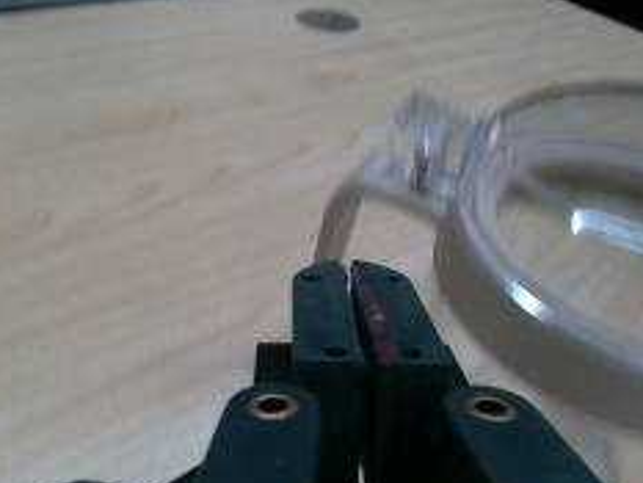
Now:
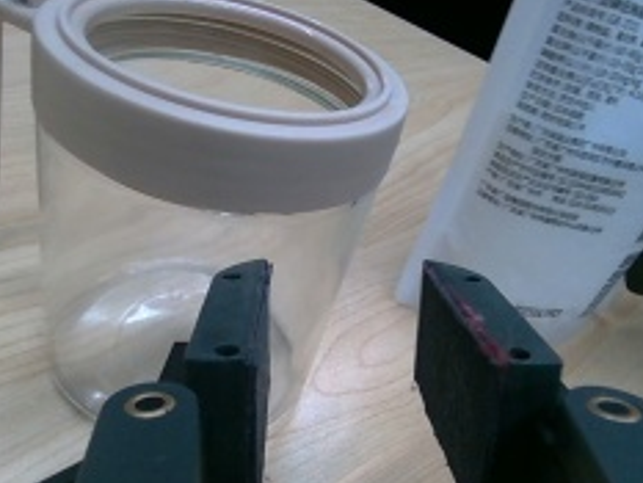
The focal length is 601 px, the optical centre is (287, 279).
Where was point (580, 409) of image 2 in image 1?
on the gripper
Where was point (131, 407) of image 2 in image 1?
on the gripper
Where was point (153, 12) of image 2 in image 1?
[533, 176]
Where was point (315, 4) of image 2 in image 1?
[528, 20]
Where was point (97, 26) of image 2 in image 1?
[501, 212]
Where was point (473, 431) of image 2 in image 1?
on the gripper
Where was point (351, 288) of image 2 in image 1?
out of view
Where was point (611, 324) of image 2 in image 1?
out of view
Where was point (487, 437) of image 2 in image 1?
on the gripper
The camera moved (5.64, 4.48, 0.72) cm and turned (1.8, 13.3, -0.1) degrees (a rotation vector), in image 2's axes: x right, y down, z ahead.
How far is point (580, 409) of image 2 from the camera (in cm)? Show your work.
Same point in image 1: it moves with the camera, so can't triangulate
Depth by eye ≈ 6.9 cm
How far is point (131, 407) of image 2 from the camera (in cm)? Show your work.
Same point in image 1: it moves with the camera, so can't triangulate
Depth by eye ≈ 6.9 cm
